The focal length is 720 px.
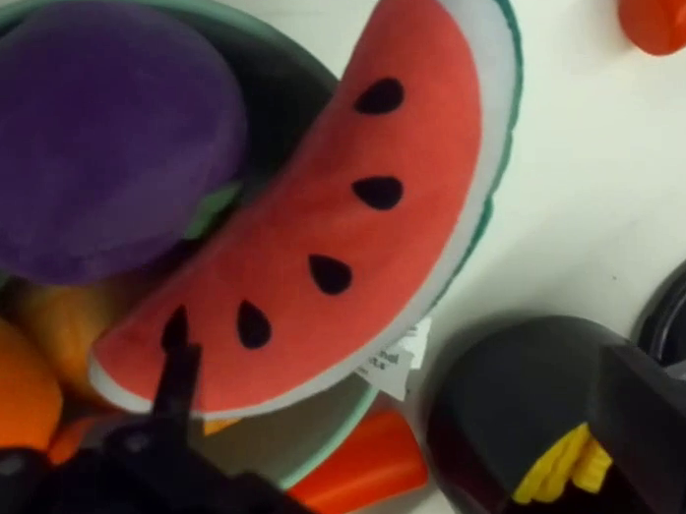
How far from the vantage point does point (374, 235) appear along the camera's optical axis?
6.23 inches

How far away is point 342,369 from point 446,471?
0.17 m

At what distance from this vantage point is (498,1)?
0.15 m

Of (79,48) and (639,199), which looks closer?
(79,48)

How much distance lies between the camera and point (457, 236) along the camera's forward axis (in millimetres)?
161

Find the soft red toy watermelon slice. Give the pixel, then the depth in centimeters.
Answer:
(350, 226), 15.9 centimeters

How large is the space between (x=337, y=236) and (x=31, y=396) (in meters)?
0.09

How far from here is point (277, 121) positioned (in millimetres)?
212

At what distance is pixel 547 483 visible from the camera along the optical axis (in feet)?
0.88

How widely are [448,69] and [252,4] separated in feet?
0.47

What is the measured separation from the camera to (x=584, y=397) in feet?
0.90

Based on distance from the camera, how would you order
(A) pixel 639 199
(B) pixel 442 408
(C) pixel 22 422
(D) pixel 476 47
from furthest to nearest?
(A) pixel 639 199 → (B) pixel 442 408 → (C) pixel 22 422 → (D) pixel 476 47

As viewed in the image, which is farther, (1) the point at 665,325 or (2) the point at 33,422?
(1) the point at 665,325

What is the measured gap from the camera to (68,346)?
0.635ft

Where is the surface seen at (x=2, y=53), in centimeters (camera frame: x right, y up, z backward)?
(-7.5, 4.5, -15.2)

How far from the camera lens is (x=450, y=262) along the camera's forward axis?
0.16 metres

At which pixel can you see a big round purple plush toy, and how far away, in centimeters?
(80, 138), 14.7 centimeters

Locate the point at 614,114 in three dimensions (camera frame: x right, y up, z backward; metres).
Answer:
(0.116, 0.061, -0.330)

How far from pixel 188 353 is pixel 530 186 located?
0.728 ft
